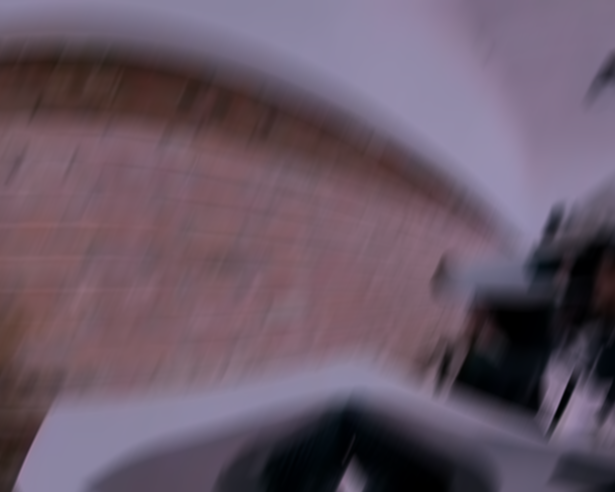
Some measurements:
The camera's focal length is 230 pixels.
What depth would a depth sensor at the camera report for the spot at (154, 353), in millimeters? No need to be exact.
Looks like 397 millimetres.
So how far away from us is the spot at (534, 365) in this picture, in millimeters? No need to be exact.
Roughly 699 millimetres.
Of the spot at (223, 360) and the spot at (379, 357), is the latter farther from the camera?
yes
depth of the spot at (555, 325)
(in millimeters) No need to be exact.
About 115 millimetres.
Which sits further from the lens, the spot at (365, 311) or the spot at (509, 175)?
Looks like the spot at (509, 175).
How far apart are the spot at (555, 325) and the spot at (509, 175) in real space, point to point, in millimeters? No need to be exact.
Around 1840 millimetres, point to point.
